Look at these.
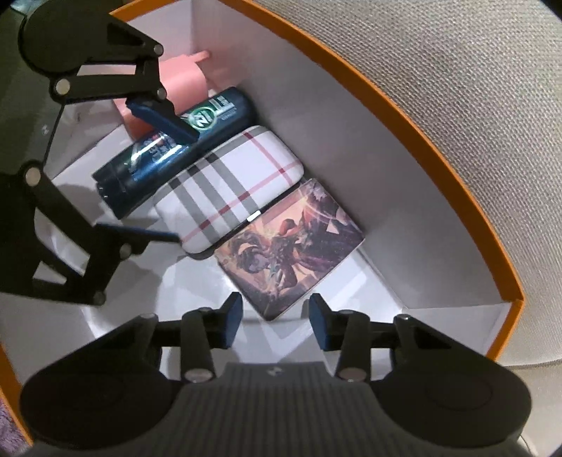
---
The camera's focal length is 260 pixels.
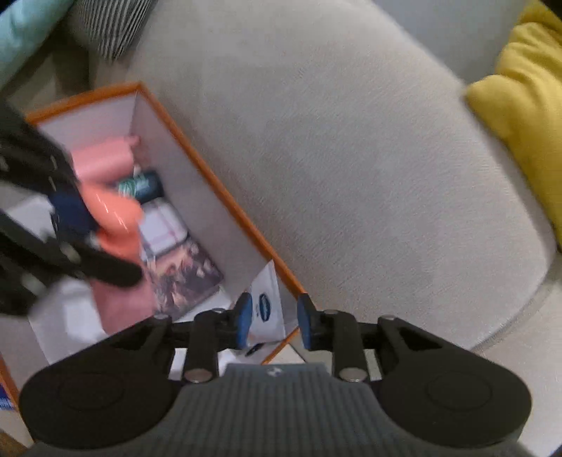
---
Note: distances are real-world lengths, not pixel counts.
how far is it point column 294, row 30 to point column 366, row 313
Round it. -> 26 cm
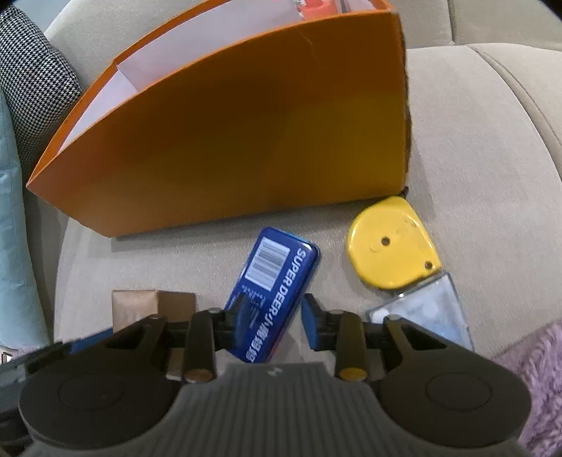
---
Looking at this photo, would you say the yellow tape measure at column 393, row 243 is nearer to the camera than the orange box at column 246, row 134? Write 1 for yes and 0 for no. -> 0
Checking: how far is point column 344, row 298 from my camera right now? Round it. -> 16 cm
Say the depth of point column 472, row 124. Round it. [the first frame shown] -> 10 cm
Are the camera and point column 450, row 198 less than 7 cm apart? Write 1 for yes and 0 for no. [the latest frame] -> 0
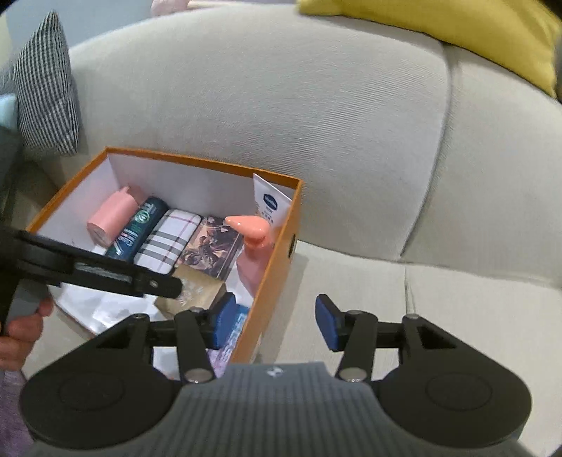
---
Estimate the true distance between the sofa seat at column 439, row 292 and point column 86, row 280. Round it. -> 38 cm
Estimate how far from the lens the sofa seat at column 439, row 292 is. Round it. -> 31 cm
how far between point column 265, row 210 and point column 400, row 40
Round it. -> 25 cm
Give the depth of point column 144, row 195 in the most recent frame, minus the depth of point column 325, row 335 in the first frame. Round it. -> 26 cm
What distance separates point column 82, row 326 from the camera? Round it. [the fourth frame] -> 25 cm
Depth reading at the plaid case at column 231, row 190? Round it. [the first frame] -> 17 cm
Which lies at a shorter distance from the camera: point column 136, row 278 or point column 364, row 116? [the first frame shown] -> point column 364, row 116
